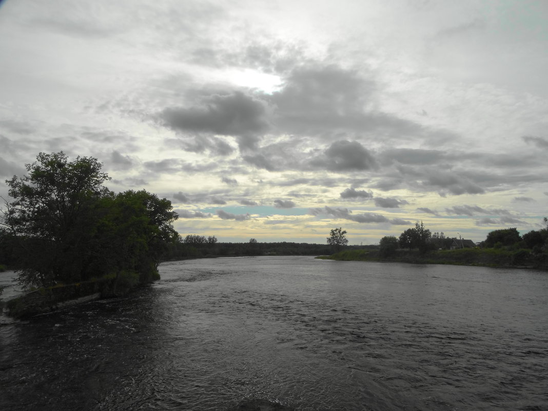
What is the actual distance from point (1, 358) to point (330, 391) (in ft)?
49.8

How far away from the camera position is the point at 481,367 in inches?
571

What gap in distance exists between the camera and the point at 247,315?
25938 millimetres

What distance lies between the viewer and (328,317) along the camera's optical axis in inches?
986

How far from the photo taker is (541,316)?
25.4m

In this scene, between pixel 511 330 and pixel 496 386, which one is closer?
pixel 496 386

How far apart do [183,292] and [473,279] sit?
147ft

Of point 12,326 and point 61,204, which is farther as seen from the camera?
point 61,204

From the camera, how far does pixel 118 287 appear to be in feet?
125

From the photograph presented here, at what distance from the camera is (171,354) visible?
16156 mm

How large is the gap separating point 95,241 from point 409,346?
29.0m

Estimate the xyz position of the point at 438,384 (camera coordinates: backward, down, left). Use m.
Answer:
(-12.61, 6.79, -6.25)

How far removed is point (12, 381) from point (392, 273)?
218 feet

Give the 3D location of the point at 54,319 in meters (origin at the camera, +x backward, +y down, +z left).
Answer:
(-24.38, 8.37, 16.16)

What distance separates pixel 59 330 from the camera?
69.1 ft

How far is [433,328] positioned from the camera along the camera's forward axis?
21.7 m

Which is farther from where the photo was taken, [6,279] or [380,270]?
[380,270]

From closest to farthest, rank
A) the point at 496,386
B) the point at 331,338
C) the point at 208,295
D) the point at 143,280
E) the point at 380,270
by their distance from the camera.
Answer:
the point at 496,386 < the point at 331,338 < the point at 208,295 < the point at 143,280 < the point at 380,270

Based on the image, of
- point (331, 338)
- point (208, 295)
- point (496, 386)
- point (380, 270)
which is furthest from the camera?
point (380, 270)

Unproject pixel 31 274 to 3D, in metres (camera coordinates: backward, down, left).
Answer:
(-28.89, 5.99, 21.13)

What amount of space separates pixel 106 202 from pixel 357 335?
109 ft

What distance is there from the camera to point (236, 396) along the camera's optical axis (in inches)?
450

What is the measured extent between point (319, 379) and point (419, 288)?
35369mm
